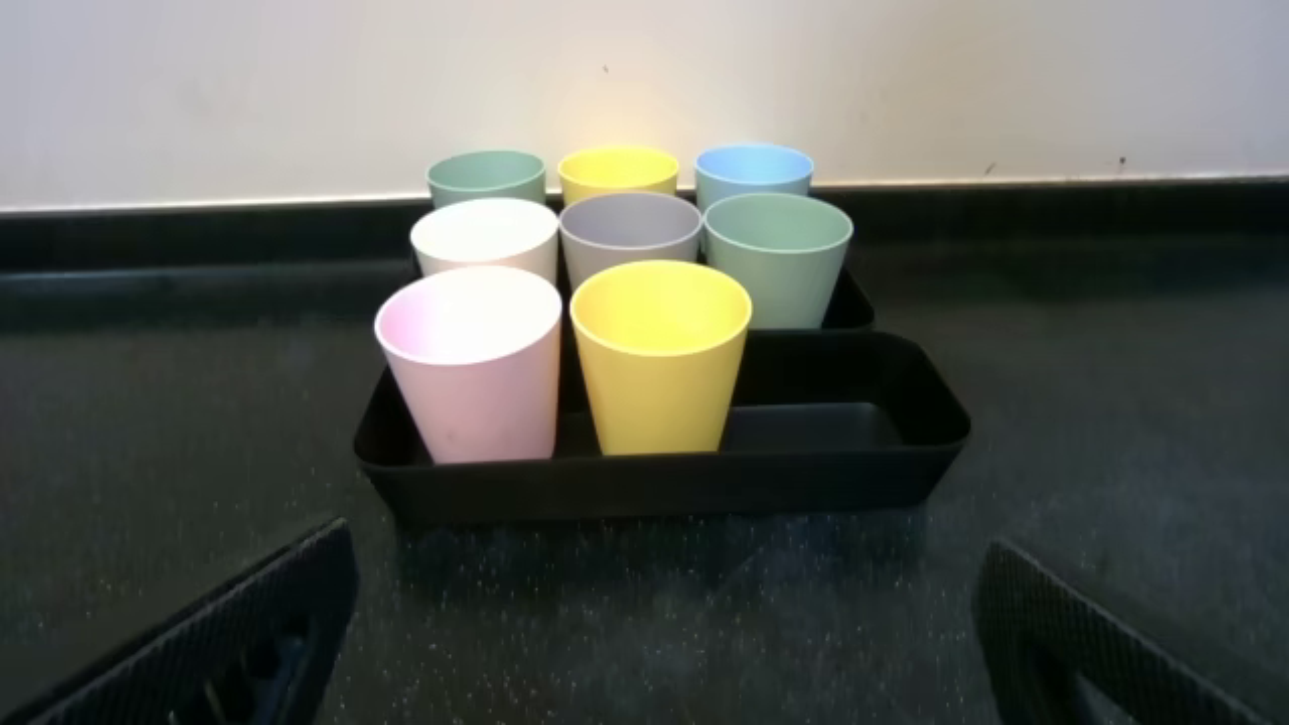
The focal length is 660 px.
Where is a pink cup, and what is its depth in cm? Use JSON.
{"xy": [474, 363], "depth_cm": 23.7}
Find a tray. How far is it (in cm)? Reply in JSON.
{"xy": [842, 480], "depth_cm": 27.3}
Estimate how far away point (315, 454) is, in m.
0.329
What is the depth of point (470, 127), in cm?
45.1
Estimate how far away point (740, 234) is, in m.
0.368
